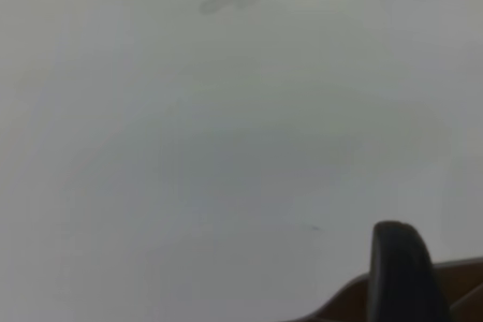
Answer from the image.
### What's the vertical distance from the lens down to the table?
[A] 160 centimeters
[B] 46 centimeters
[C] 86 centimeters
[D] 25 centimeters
B

